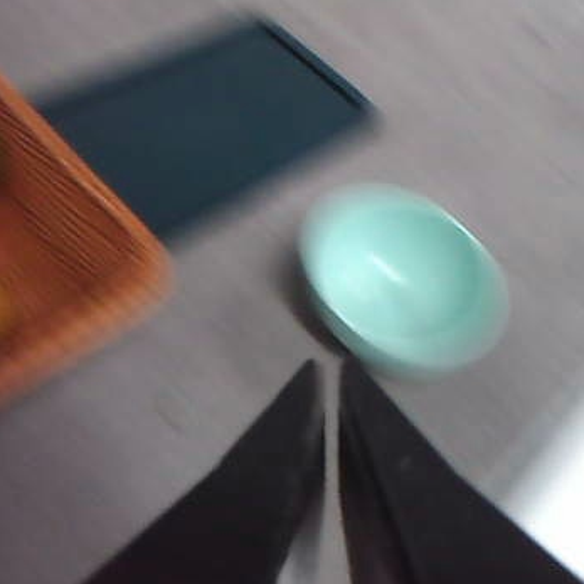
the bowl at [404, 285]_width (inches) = 6.4
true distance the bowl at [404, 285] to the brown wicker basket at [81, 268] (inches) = 8.5
